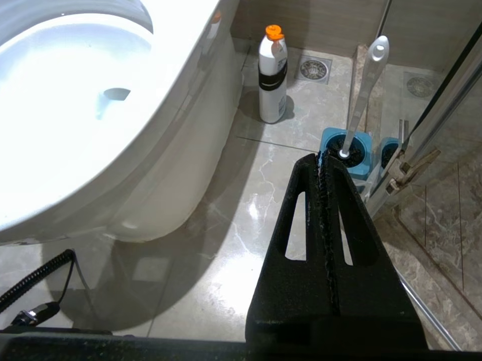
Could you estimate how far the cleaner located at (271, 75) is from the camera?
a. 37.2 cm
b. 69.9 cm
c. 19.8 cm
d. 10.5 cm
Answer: b
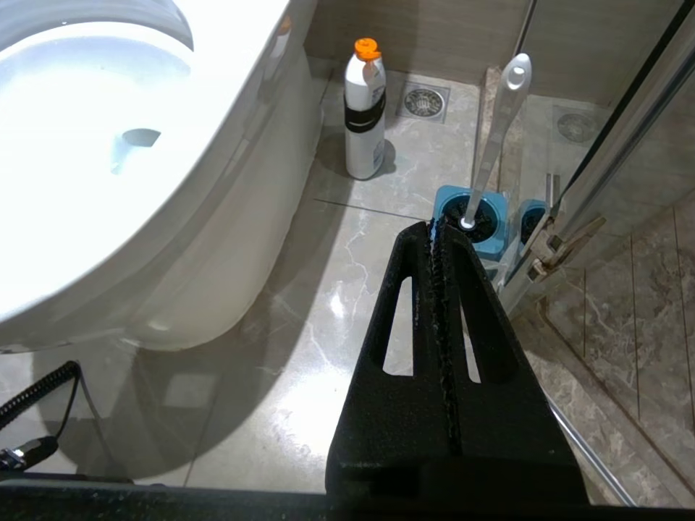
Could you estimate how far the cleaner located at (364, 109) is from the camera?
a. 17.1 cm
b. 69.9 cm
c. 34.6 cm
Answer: b
